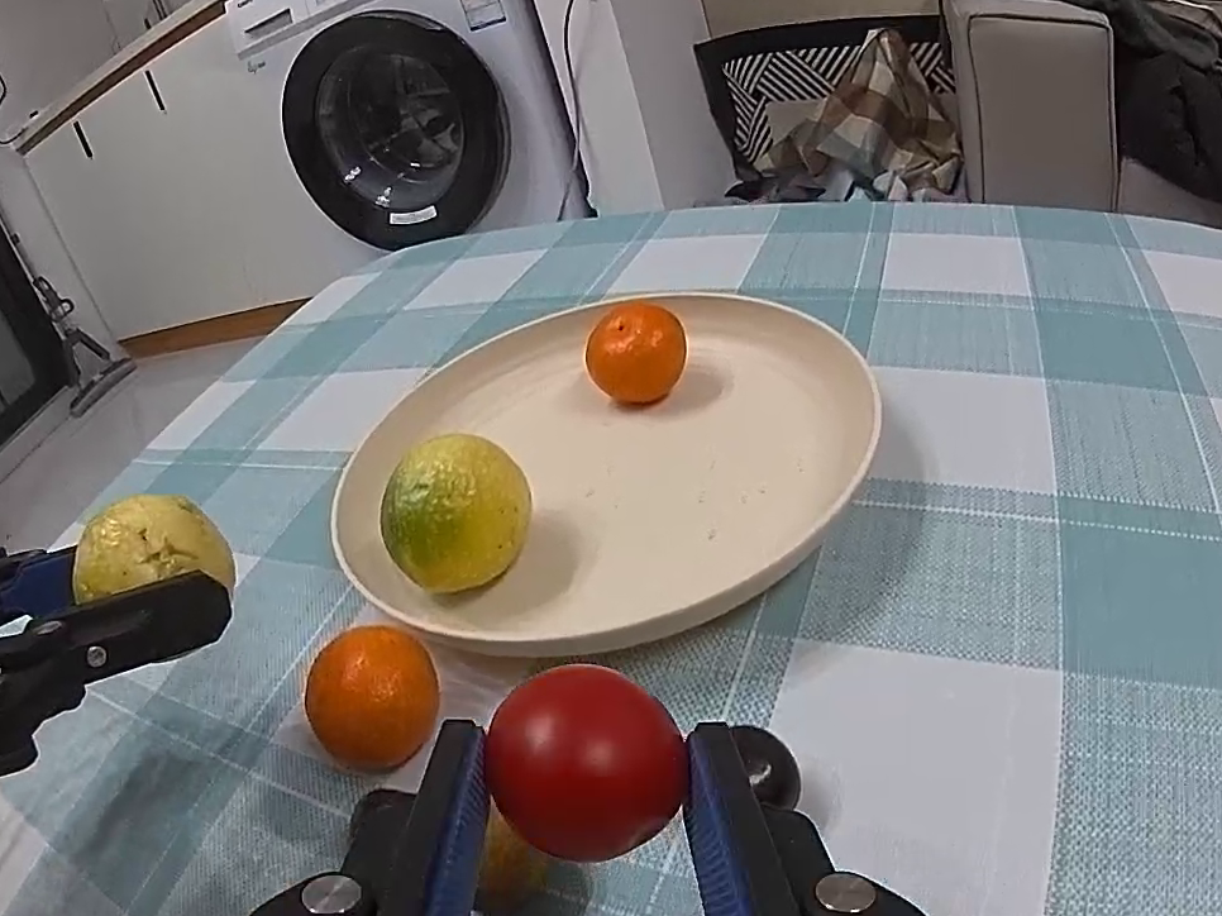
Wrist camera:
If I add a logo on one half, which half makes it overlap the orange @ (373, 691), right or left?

left

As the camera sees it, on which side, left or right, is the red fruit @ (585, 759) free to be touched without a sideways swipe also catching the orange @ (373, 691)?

right

